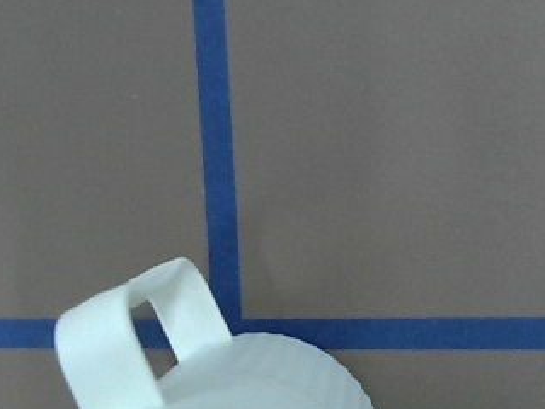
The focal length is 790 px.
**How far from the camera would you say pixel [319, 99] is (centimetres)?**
24.4 centimetres

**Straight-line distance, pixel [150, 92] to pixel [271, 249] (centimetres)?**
6.3 centimetres

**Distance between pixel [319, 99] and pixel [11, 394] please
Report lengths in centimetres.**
14.2 centimetres

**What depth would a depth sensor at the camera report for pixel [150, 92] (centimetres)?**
25.1 centimetres

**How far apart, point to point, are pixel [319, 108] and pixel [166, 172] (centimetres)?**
5.3 centimetres

